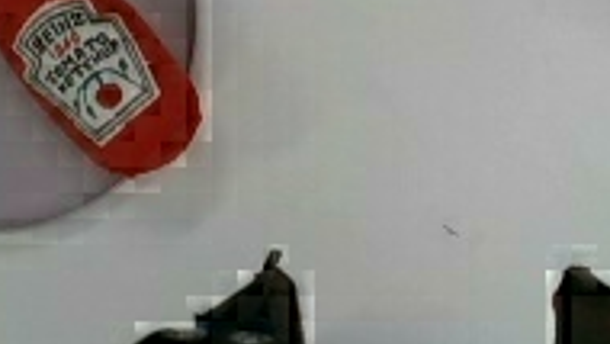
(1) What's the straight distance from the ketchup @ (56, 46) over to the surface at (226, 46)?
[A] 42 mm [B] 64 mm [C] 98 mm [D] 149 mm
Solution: C
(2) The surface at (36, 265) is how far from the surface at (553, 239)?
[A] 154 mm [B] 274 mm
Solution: B
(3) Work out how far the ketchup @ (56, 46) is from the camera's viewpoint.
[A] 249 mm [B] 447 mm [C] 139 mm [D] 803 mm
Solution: B
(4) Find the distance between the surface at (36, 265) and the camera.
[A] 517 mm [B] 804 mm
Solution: A
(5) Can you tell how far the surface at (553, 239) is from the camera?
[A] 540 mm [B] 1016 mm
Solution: A
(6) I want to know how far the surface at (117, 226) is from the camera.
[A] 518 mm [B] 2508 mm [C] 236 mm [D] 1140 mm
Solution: A
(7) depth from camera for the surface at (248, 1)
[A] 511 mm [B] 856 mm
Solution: A
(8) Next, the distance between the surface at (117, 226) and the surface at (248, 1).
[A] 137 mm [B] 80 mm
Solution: A
